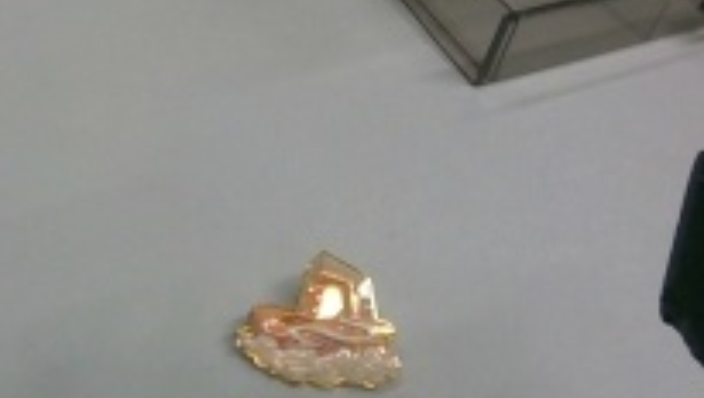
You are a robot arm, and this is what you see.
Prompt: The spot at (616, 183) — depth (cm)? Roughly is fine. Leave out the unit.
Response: 25

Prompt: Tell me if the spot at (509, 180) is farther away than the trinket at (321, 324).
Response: Yes

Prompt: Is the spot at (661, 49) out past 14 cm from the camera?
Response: Yes

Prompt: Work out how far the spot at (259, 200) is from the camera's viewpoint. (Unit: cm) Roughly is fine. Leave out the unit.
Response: 22

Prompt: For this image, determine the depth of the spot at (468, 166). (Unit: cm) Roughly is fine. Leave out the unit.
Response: 24

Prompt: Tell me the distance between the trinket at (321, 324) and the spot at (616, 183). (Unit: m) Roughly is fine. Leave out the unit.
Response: 0.11

